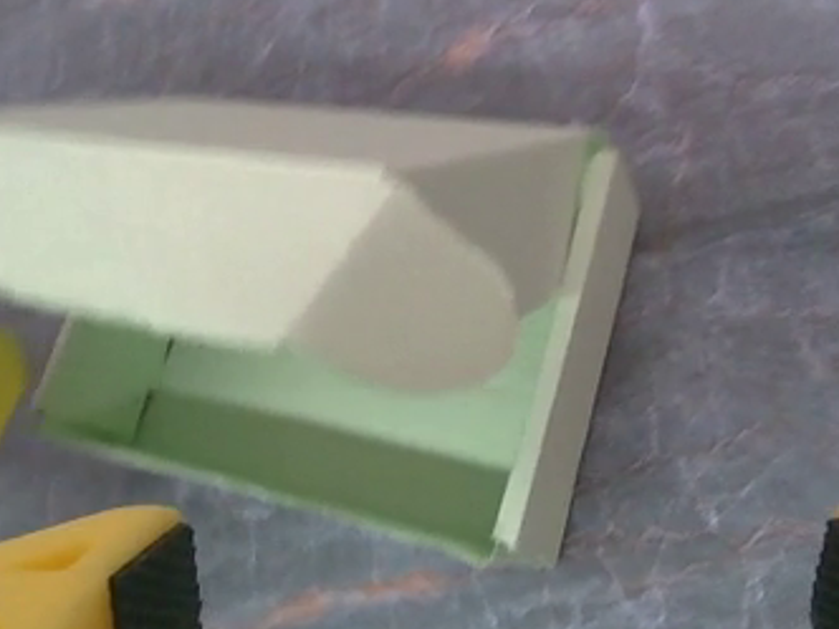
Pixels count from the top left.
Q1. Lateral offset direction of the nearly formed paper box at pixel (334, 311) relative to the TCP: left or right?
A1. left

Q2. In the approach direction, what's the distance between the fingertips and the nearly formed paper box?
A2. 54mm

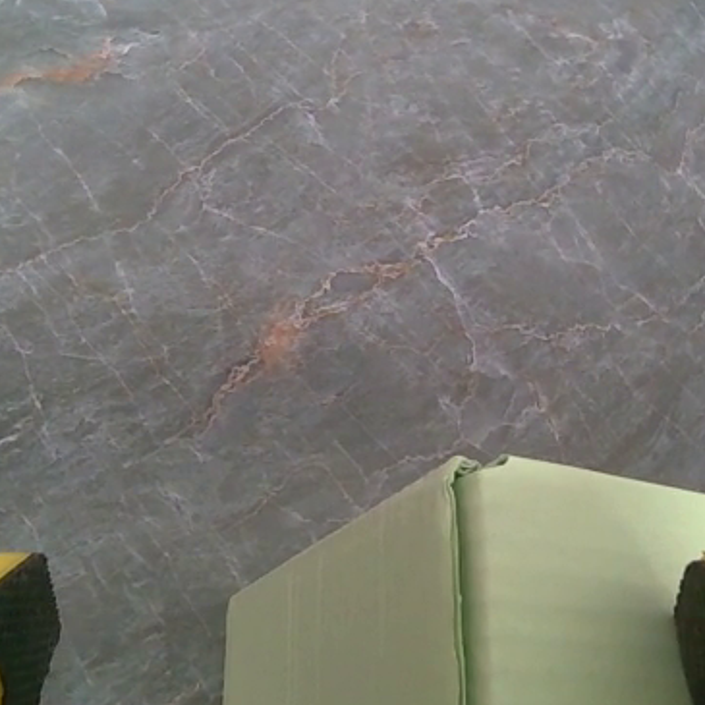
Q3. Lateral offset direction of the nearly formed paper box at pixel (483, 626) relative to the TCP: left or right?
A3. right

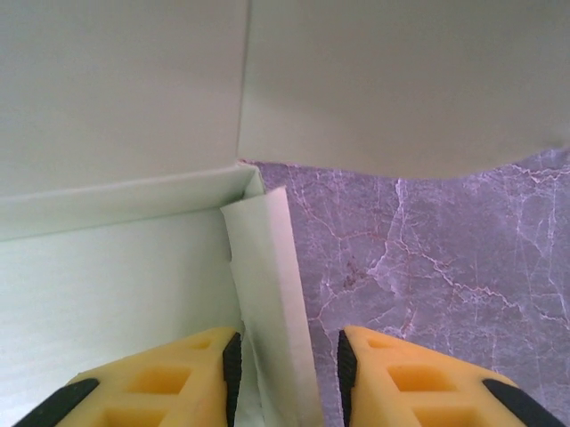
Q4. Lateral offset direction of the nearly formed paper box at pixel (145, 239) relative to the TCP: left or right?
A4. left

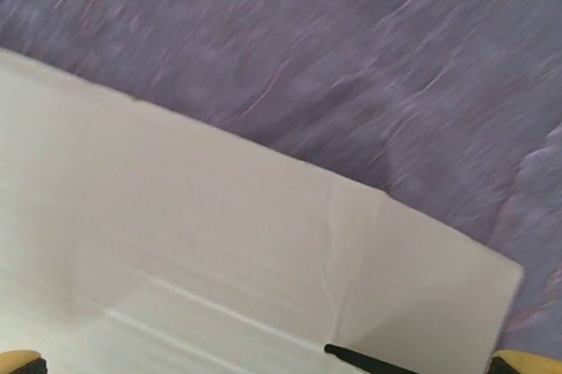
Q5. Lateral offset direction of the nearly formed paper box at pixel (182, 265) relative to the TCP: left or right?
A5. left

